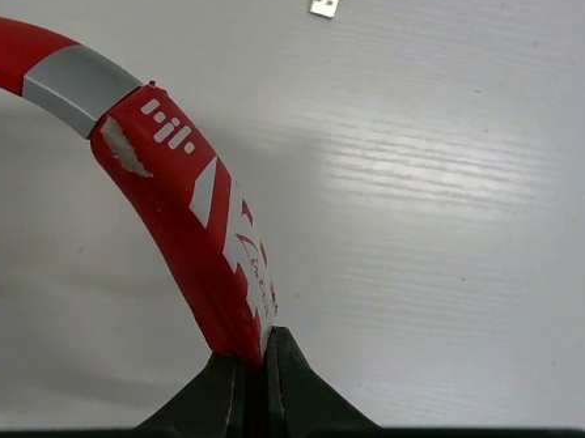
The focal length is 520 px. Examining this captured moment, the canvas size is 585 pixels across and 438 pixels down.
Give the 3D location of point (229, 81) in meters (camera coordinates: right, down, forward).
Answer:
(-0.032, -0.070, 0.268)

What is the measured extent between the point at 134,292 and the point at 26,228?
0.226 ft

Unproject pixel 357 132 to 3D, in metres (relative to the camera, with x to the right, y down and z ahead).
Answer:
(0.033, -0.044, 0.270)

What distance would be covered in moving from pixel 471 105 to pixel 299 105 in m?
0.087

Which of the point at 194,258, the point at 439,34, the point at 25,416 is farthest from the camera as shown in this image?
the point at 25,416

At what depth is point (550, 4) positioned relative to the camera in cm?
26.3

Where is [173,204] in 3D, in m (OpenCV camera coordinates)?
(-0.023, -0.003, 0.098)

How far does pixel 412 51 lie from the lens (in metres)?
0.266

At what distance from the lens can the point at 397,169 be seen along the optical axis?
0.272 metres

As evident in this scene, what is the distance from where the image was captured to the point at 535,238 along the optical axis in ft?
0.900

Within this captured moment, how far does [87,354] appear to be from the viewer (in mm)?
284

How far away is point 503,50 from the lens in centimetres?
26.5

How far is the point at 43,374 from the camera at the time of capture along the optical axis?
0.936 feet

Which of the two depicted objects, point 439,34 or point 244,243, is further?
point 439,34

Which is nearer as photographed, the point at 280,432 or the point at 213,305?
the point at 280,432

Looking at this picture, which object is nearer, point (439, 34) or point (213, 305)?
point (213, 305)

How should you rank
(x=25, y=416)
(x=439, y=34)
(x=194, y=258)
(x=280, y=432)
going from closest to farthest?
(x=280, y=432), (x=194, y=258), (x=439, y=34), (x=25, y=416)

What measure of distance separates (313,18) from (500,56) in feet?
0.310

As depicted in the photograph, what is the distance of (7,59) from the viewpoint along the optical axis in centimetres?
9.2

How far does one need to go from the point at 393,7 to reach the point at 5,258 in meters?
0.245

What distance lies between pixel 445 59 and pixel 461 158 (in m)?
0.050

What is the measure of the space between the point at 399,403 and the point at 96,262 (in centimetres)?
18.7

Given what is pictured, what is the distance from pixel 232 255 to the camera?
10.6 cm
